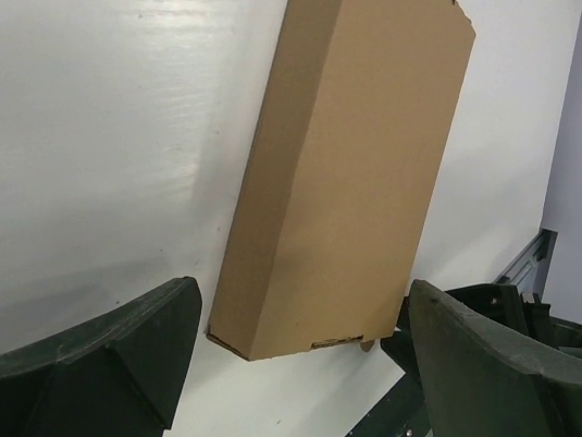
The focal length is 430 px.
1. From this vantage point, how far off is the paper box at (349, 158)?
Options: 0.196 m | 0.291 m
0.196 m
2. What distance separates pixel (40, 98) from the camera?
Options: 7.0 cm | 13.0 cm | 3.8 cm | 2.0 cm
13.0 cm
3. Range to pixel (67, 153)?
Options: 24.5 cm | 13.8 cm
13.8 cm
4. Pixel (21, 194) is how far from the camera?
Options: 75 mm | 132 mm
132 mm
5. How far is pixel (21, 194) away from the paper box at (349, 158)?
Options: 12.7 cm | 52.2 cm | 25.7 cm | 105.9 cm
12.7 cm
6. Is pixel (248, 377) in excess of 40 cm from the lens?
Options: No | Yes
No
